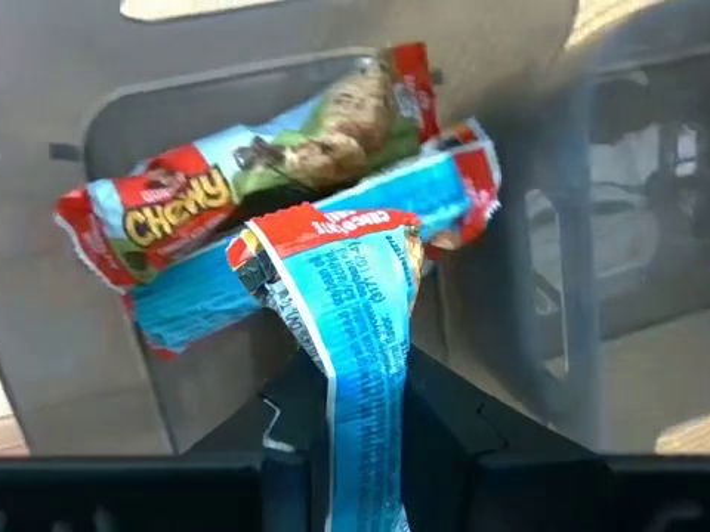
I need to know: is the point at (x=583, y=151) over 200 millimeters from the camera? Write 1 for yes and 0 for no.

0

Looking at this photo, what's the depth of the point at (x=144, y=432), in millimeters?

The depth is 176 millimeters.

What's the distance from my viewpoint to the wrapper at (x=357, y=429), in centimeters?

I'd say 7.9 centimeters.

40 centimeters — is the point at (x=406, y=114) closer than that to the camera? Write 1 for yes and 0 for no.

1

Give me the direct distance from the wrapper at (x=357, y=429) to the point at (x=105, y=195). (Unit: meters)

Estimated: 0.098 meters.

